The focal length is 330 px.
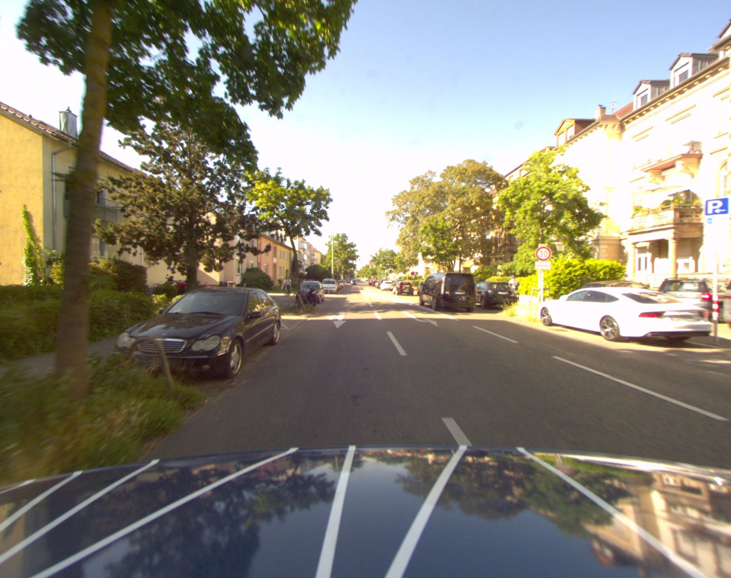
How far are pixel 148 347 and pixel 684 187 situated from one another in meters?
26.0

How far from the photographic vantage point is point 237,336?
546 cm

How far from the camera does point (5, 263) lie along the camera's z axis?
13585 millimetres

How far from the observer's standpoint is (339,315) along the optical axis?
49.8 ft

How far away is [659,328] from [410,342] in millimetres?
5789

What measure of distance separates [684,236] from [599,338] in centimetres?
1528

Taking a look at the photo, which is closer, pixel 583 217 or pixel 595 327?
pixel 595 327

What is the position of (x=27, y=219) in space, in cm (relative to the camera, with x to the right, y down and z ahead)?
(-1472, -302, 1357)

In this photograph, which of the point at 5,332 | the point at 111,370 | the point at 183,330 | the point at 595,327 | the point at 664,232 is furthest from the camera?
the point at 664,232

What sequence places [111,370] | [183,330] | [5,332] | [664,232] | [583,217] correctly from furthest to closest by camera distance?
[664,232] → [583,217] → [5,332] → [183,330] → [111,370]

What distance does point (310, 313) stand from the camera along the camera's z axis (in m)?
15.5

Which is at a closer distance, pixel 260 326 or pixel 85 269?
pixel 260 326

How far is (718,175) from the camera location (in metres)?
18.3

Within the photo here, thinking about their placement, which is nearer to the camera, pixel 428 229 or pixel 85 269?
pixel 85 269

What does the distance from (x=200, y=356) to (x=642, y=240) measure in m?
25.6

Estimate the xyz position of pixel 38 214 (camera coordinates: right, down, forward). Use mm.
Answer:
(-14231, -3214, 13586)

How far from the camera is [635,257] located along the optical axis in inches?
847

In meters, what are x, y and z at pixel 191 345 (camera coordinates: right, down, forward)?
(-2.55, 0.82, 4.68)

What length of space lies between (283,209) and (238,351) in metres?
10.4

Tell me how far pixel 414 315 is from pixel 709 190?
1815 cm

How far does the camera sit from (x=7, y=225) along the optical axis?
13519 millimetres

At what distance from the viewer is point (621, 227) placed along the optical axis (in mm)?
24554

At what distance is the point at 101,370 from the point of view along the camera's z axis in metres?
4.21
